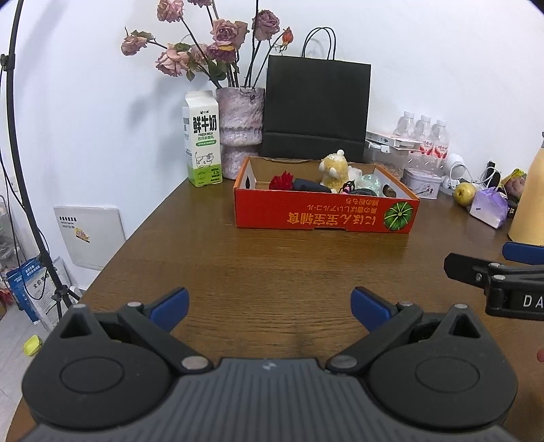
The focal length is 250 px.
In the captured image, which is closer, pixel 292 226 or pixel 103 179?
pixel 292 226

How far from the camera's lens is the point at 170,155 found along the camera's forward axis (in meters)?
0.741

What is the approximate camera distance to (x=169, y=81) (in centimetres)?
62.8

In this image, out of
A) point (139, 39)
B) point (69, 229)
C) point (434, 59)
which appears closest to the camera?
point (139, 39)

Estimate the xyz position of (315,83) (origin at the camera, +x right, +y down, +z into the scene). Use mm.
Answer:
(106, -340, 526)

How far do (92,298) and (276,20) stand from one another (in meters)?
0.595

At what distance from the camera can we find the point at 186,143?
58.1 centimetres

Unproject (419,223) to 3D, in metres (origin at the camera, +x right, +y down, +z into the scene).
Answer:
(0.317, -0.007, 0.473)

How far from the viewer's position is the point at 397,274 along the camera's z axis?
0.329 metres

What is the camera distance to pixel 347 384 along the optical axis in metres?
0.051

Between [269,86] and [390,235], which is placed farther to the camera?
[269,86]

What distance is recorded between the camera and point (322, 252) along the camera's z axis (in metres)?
0.376

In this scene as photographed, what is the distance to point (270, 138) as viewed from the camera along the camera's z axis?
596 mm

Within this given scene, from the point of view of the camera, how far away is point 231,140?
0.584 metres

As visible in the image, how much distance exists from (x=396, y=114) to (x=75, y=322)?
80.8 cm

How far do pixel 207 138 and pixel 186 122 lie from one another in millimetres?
66

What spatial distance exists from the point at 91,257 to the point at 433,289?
49.08 inches

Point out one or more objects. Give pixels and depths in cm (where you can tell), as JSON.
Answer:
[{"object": "clear greenish ball", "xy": [369, 180]}, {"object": "black paper bag", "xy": [316, 112], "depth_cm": 55.9}, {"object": "dark pouch", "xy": [309, 185]}, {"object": "yellow plush toy", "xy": [335, 168], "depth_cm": 49.4}, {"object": "milk carton", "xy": [202, 142], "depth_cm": 55.8}, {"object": "orange cardboard box", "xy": [323, 214], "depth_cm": 41.1}]
